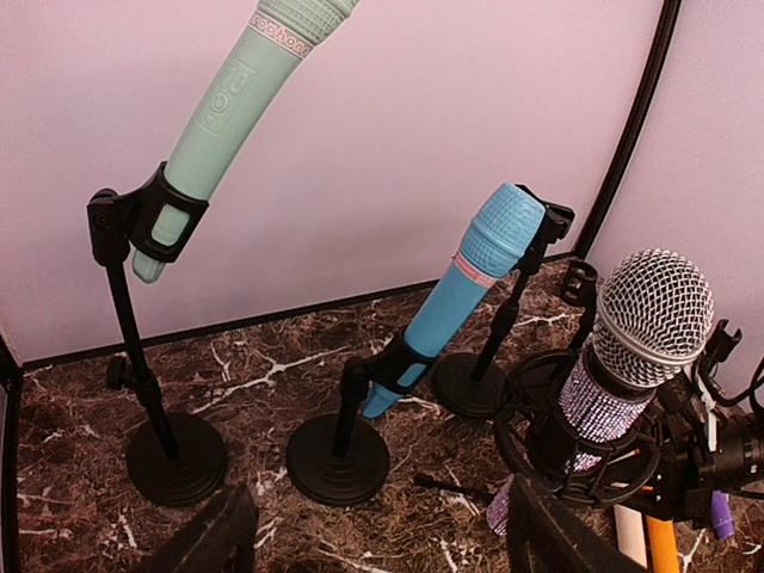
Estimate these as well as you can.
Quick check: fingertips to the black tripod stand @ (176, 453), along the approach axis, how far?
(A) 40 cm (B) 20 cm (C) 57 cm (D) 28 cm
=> B
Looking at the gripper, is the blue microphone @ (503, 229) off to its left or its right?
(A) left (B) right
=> B
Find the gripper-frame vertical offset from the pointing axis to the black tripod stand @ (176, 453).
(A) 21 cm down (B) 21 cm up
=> A
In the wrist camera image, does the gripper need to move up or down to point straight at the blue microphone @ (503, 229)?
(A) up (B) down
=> A
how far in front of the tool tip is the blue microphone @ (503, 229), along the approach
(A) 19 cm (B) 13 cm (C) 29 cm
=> A
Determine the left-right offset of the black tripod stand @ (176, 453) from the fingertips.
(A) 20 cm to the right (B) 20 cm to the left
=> B
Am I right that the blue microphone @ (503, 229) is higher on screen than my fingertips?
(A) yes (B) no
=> A
